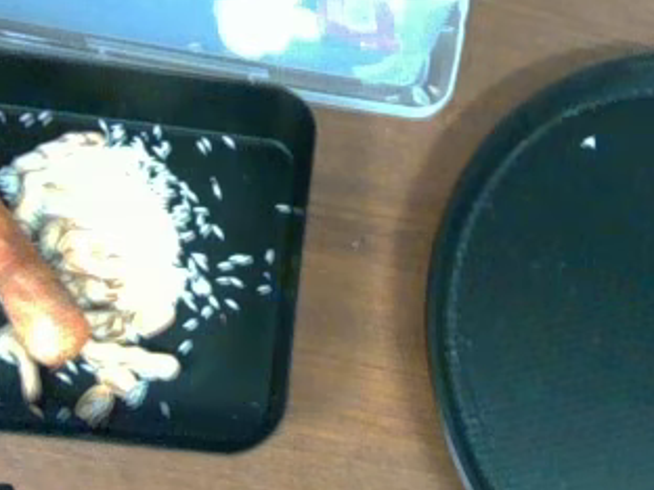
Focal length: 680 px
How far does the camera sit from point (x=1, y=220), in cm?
33.2 cm.
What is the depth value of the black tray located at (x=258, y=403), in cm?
Somewhere near 33.6 cm.
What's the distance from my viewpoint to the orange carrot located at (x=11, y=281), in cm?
Around 31.5 cm.
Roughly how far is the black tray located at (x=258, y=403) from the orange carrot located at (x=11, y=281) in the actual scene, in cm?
It's about 12.7 cm.
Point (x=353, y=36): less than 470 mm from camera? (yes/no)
yes
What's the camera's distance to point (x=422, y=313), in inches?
14.3 in from the camera.
